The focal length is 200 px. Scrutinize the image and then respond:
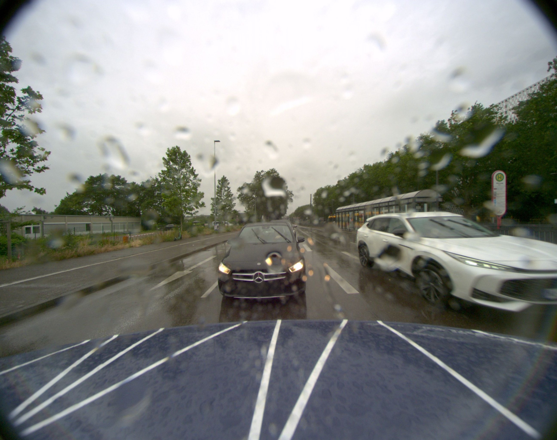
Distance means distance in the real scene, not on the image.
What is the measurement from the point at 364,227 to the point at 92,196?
239 ft

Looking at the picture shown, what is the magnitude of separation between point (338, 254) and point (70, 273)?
10.0m

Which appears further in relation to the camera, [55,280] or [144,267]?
[144,267]

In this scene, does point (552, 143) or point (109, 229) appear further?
point (109, 229)

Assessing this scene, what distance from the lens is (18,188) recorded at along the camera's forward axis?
7.47m

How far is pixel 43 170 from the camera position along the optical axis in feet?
25.9

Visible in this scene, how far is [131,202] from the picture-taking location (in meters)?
56.2

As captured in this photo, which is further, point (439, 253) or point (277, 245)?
point (277, 245)

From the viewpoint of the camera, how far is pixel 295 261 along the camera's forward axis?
3946 mm

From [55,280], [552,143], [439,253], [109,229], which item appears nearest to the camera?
[439,253]

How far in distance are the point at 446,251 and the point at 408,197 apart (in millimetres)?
10898

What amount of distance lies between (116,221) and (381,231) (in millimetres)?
58979

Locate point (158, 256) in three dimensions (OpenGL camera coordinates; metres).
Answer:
(-5.84, -1.65, -9.44)

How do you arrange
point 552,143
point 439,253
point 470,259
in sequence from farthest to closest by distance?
point 552,143 → point 439,253 → point 470,259

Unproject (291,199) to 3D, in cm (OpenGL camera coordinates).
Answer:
(371, 727, -6375)

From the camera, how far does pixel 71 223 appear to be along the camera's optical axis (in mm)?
36882

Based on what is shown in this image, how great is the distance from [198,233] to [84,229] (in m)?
34.6

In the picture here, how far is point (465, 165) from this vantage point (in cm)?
3378

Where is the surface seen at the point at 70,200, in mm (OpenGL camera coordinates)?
(-59374, 6053, -55642)

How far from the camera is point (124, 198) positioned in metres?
56.5

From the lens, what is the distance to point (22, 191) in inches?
300

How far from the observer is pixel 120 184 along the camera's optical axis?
60.5m

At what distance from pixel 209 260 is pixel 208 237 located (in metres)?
12.1
